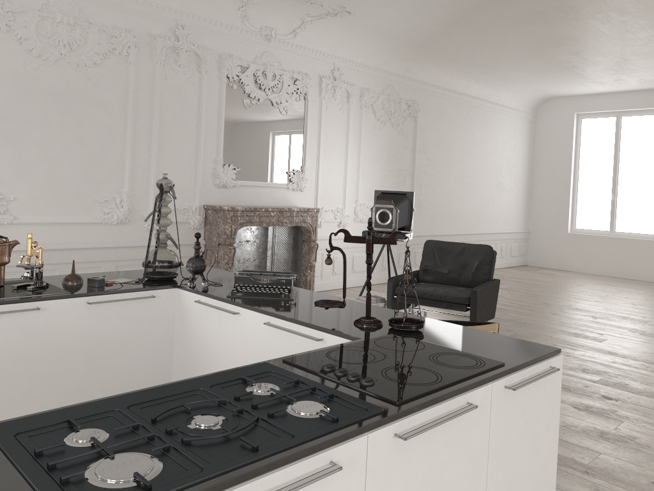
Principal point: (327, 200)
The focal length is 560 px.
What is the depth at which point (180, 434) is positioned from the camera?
1.34m

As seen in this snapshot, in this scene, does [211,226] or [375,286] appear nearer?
[211,226]

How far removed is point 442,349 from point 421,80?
8153 mm

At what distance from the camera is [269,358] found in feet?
8.89

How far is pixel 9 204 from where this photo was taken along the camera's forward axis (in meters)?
5.33

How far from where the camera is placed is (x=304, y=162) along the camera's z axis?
795 cm

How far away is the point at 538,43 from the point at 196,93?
5.08m

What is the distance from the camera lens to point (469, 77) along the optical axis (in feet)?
34.6

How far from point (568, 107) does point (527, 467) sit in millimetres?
11709

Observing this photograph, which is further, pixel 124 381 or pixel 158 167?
pixel 158 167

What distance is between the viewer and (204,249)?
6.84 meters

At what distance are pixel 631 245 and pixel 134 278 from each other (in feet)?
35.7

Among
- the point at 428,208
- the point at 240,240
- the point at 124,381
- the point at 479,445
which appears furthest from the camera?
the point at 428,208

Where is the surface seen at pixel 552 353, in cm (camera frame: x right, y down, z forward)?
(89, 60, 223)

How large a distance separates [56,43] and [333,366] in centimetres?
501

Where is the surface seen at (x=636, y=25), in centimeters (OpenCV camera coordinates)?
(401, -226, 731)

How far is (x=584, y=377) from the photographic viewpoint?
4.81 m

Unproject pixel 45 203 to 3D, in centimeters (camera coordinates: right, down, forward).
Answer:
(-278, 3, 556)

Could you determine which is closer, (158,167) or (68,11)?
(68,11)

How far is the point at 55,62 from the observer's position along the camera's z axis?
5563mm

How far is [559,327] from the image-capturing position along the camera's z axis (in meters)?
6.68

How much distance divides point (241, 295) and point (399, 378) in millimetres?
1422

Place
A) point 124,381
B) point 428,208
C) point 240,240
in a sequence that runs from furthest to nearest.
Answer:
point 428,208, point 240,240, point 124,381
